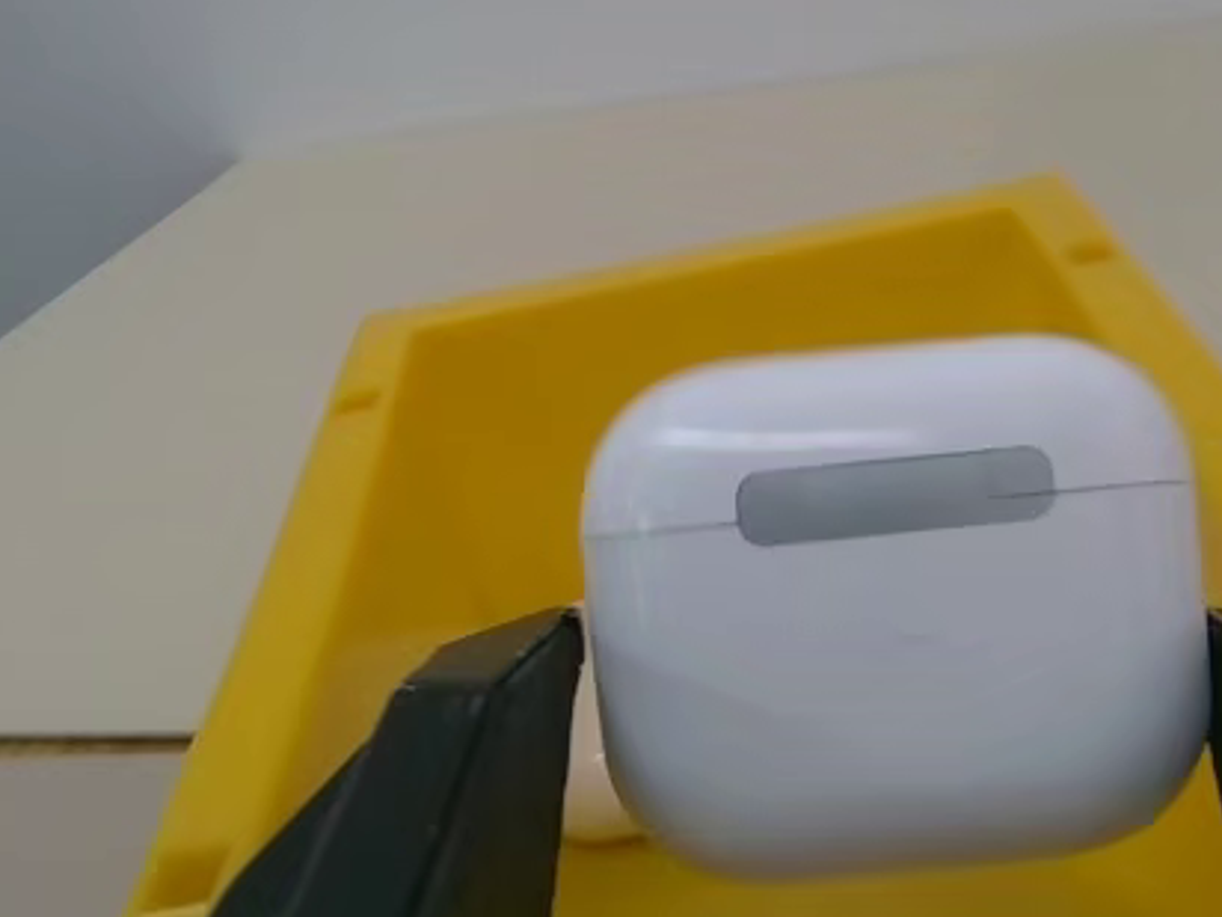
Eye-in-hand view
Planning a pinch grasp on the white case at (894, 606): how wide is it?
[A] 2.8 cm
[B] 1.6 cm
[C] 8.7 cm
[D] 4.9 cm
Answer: [D] 4.9 cm
